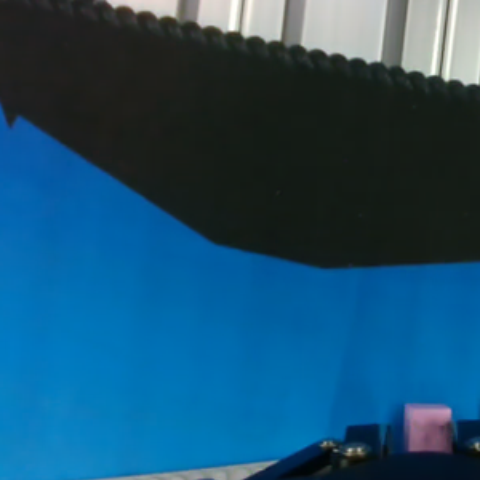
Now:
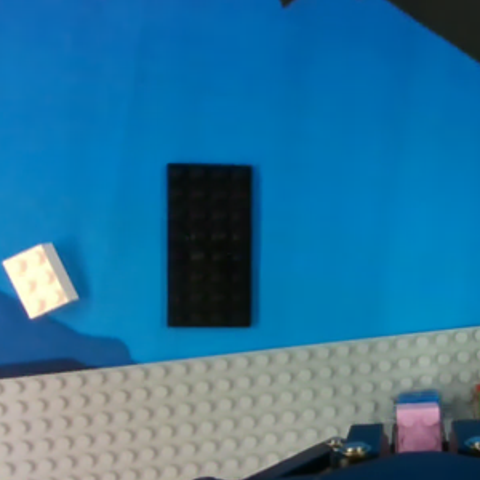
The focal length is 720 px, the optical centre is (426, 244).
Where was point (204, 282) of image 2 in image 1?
out of view
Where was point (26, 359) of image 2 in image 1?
out of view
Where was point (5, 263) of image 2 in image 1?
out of view
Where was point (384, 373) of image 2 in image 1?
out of view
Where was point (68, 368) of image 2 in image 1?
out of view
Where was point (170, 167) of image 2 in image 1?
out of view
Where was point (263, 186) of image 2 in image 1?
out of view
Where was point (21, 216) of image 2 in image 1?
out of view
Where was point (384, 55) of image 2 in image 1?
[40, 186]
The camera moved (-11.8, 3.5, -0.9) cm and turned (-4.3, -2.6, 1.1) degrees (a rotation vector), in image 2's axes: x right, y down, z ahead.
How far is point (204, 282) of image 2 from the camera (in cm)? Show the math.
Match in image 1: out of view, so can't triangulate
Depth: about 28.8 cm
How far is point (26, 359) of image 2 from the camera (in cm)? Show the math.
Match in image 1: out of view, so can't triangulate
Depth: about 29.0 cm
